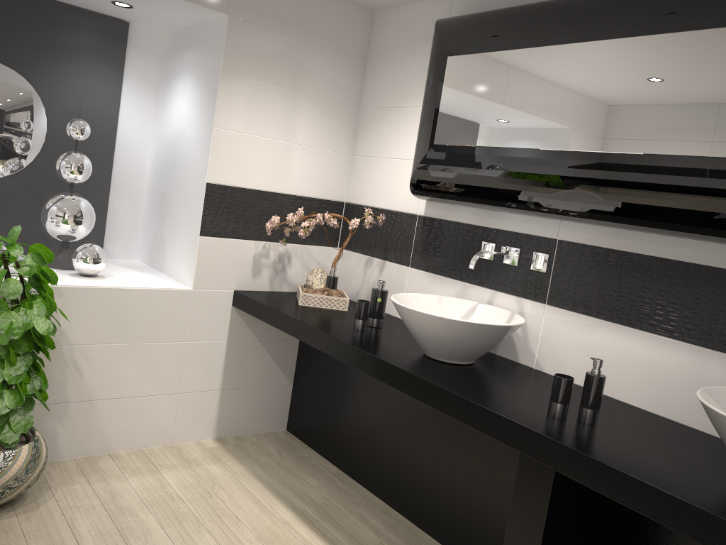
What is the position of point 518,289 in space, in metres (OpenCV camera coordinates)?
(0.68, 0.16, 2.76)

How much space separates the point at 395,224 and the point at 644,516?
1845mm

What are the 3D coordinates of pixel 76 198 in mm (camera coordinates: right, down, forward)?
(-1486, -278, 3265)

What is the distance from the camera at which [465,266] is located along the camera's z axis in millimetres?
3007

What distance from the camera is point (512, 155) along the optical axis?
8.24ft

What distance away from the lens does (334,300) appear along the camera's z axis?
10.8 feet

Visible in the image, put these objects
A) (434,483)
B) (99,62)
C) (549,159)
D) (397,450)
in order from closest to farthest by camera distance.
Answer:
1. (549,159)
2. (434,483)
3. (397,450)
4. (99,62)

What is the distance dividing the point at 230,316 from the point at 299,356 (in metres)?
0.53

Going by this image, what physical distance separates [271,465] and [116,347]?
3.28 feet

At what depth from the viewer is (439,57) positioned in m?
2.87

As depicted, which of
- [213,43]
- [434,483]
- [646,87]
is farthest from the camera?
[213,43]

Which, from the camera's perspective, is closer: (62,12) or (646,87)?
(646,87)

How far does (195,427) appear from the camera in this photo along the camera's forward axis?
11.2 ft

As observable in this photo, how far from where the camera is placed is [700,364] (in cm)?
215

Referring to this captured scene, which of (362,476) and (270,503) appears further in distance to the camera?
(362,476)

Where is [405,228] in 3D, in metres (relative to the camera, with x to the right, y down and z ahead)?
(0.23, -0.13, 3.35)

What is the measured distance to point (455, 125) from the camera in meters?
2.76

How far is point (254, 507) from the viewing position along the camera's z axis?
284 cm

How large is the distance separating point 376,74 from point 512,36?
1.20m

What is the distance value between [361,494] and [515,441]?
1.42 m

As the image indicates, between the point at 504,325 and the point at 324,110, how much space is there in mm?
1785

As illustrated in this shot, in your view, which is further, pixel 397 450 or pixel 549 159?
pixel 397 450

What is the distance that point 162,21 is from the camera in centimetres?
351
